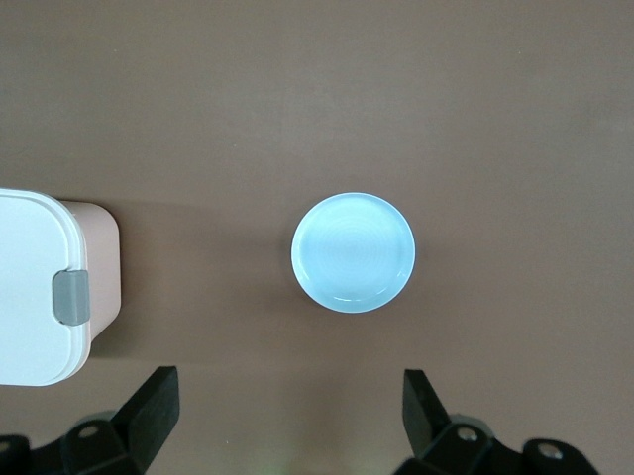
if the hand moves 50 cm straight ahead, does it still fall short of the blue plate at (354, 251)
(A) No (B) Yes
(A) No
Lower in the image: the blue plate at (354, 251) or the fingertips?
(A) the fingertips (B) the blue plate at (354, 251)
(A) the fingertips
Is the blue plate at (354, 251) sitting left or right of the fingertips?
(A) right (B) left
(A) right
